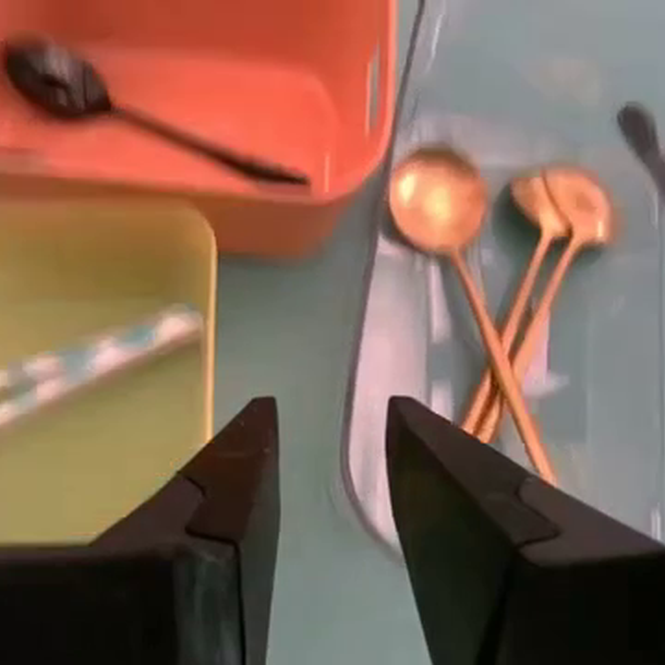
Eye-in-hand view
<question>Tell me how to nudge the arm so it's aiming right at the slim shiny utensil at <435, 187>. No need to be exact.</question>
<answer>3 inches right and 1 inch up</answer>
<question>Is the copper spoon at <579, 202> at a distance of less than 20 inches from the tips of the gripper fingers? Answer yes or no.</question>
<answer>yes</answer>
<question>How much approach distance remains between the fingertips and the slim shiny utensil at <435, 187>? No need to be exact.</question>
<answer>8 inches</answer>
